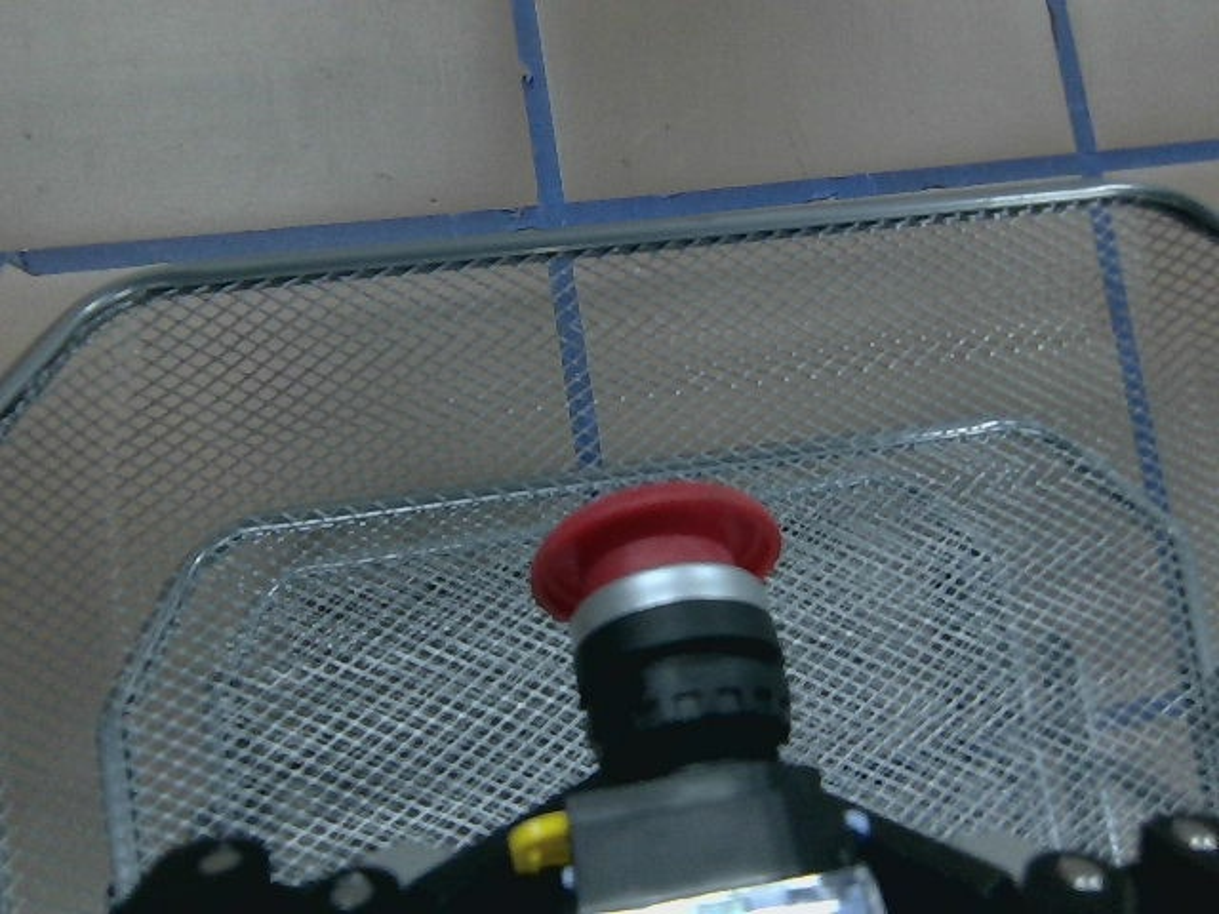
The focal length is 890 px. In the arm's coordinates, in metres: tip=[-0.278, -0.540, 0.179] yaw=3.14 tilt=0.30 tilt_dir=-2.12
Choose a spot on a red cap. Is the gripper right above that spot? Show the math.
Red cap: at (658, 524)
Spot straight below the gripper: (678, 775)
Gap right in the image ≈ -0.004 m
Gap up in the image ≈ 0.044 m
Image right, in the arm's axes = (cos(yaw), sin(yaw)) = (cos(3.14), sin(3.14)) = (-1.000, 0.002)
Image up, in the arm's axes = (-sin(yaw), cos(yaw)) = (-0.002, -1.000)
Move = gap right × image right + gap up × image up = -0.004 × (-1.000, 0.002) + 0.044 × (-0.002, -1.000) = (0.004, -0.044) m
Goal = tip + move = (-0.278, -0.540) + (0.004, -0.044) = (-0.274, -0.584) m
Length of the move = √(0.004² + (-0.044)²) = 0.044 m
Lined up (within 0.02 m)? 0.044 ≥ 0.02, so no
